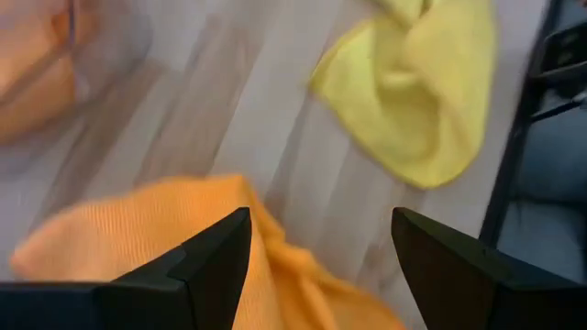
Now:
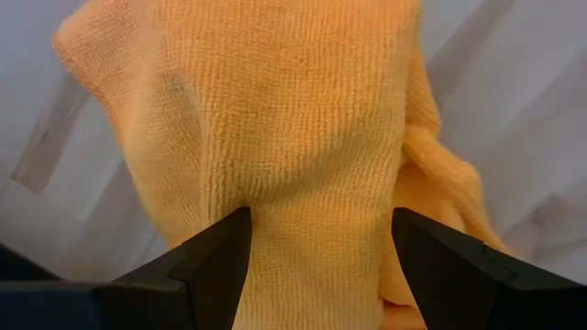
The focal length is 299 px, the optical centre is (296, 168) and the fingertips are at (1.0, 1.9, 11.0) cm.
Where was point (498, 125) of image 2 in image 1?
[319, 215]
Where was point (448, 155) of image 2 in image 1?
[293, 249]
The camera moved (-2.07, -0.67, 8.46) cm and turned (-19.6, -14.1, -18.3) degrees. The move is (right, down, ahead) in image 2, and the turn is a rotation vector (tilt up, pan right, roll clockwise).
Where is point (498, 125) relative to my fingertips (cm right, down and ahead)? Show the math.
Same point in image 1: (319, 215)
Lens distortion: small
With the camera's turn undone = (319, 215) rotated by (19.6, 14.1, 18.3) degrees = (395, 130)
Shift in x = 395 − 498 = -103 px
Pixels from centre = 395 − 296 = 99 px
Depth = (focal length × move right − pixels from centre × move ahead) ÷ shift = (299 × (-2.07) − 99 × 8.46) ÷ (-103) = (-618.93 − 837.54) ÷ (-103) = -1456.47 ÷ (-103) = 14.1 cm
Right of the camera ≈ 9.7 cm
Down from the camera ≈ -2.1 cm
Offset = (right, down, depth) − fingertips = (9.7, -2.1, 14.1) − (1.0, 1.9, 11.0) = (8.7, -4.0, 3.1) cm
Would closing now pinch that exact spot? no
